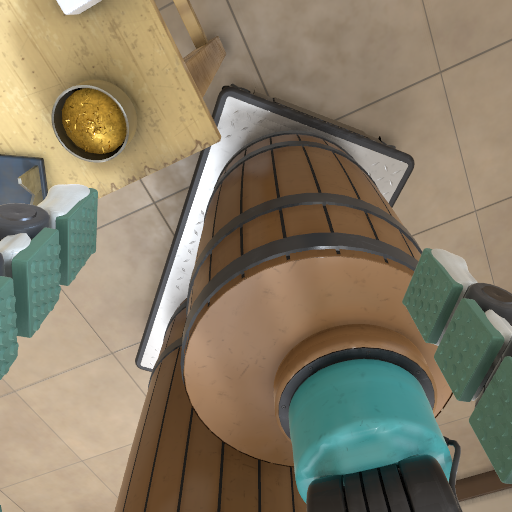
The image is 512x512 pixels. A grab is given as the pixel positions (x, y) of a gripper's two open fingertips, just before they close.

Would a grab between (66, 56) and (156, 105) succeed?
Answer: No

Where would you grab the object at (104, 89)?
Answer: [[65, 74], [131, 158]]

